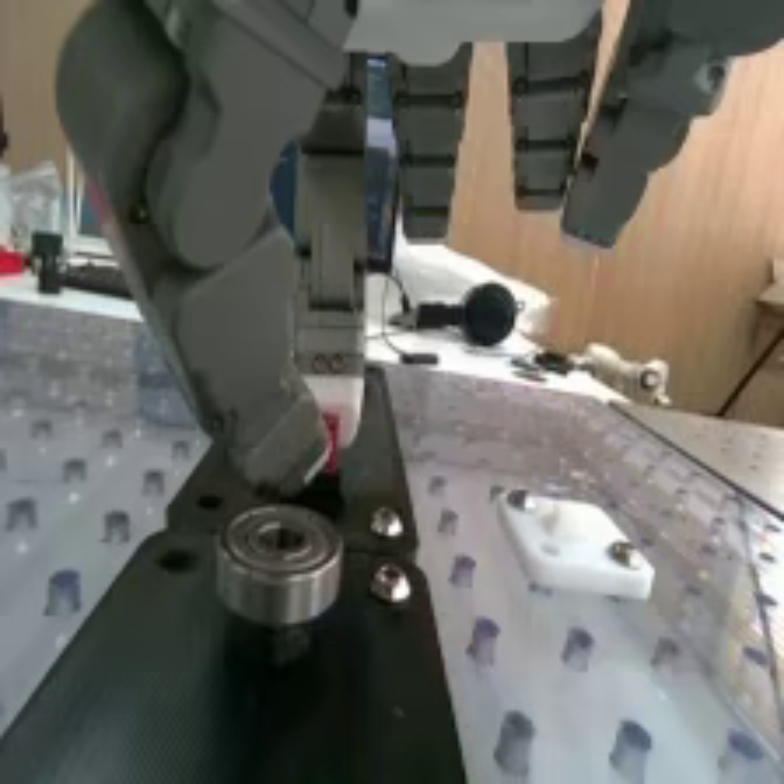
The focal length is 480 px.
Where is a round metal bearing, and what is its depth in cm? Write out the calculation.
Position in the image: (281, 565)
Edges: (218, 565), (341, 565)
Span in pixels = 341 − 218 = 123 px
Physical span ≈ 2.2 cm
Distance from the camera = focal length × physical span / span in pixels = 480 × 2.2 / 123 = 8.6 cm
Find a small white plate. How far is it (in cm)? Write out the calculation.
Position in the image: (568, 544)
Edges: (507, 534), (645, 559)
Span in pixels = √((645 − 507)² + (559 − 534)²) = 140 px
Physical span ≈ 4.2 cm
Distance from the camera = focal length × physical span / span in pixels = 480 × 4.2 / 140 = 14.4 cm
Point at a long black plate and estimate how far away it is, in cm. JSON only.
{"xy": [358, 708], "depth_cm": 8.2}
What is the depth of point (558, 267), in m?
2.621
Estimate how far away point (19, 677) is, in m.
0.089
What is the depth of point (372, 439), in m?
0.198
